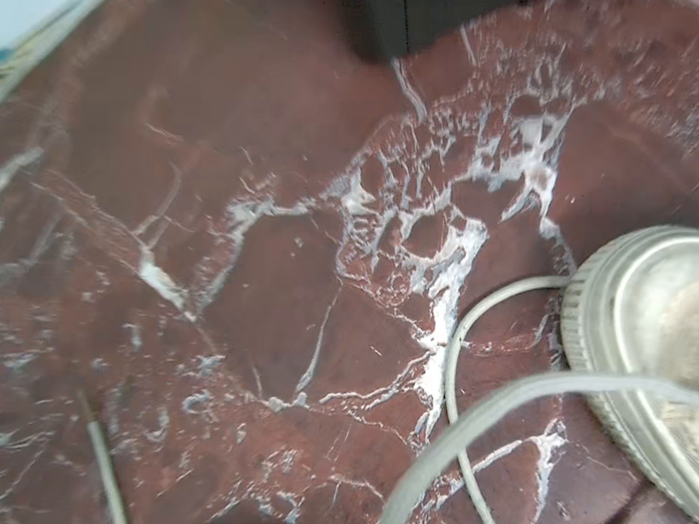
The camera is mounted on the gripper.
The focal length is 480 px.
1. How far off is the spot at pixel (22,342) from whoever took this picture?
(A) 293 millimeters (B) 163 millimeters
(A)
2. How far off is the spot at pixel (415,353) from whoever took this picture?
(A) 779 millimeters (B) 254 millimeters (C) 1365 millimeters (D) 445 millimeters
(B)
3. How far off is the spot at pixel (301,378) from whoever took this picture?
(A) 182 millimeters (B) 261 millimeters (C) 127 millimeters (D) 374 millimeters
(B)
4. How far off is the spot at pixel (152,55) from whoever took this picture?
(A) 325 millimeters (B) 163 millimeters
(A)
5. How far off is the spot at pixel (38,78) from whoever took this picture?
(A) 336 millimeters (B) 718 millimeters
(A)
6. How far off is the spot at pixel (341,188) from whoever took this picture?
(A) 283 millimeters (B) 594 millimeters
(A)
